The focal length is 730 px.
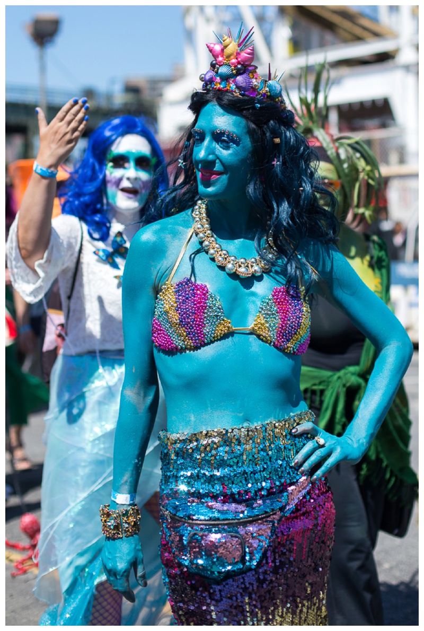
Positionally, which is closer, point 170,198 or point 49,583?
point 170,198

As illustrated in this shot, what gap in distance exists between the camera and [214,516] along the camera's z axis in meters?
1.85

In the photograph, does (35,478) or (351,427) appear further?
(35,478)

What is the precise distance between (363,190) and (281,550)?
7.29 feet

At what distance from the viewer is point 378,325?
6.65ft

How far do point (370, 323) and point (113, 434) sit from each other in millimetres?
1343

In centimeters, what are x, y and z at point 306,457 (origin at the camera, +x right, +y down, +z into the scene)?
(24, 37, 188)

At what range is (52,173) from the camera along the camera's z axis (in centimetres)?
263

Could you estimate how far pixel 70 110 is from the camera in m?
2.68

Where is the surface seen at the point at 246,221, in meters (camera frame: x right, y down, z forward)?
(0.10, -0.27, 2.06)

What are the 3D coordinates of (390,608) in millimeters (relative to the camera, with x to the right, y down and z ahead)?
(880, 1443, 3568)

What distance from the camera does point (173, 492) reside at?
75.7 inches

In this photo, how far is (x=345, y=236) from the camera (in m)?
3.40

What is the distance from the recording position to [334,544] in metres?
3.08

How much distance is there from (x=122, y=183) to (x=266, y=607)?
1914 mm

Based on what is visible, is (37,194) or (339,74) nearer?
(37,194)

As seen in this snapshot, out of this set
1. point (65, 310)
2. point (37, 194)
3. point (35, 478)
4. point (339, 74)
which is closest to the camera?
point (37, 194)

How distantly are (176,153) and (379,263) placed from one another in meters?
1.42

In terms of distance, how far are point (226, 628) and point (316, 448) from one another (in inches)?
20.5

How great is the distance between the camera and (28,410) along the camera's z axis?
6043 millimetres

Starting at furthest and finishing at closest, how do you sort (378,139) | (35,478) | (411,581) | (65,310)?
1. (378,139)
2. (35,478)
3. (411,581)
4. (65,310)

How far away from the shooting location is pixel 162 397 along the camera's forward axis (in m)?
3.00

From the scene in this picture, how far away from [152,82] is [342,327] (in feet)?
178
